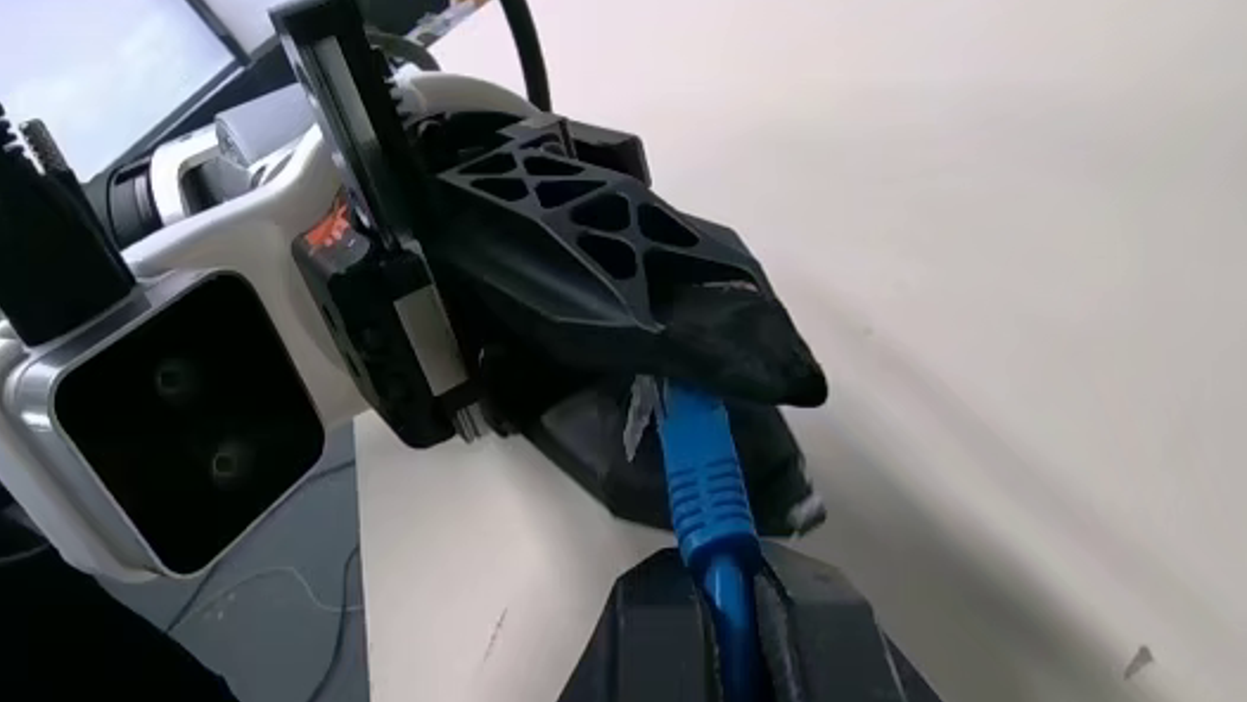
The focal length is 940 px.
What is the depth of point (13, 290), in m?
0.14
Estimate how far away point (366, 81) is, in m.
0.14
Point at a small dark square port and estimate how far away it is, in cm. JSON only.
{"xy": [195, 420], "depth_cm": 15.7}
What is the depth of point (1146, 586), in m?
0.16
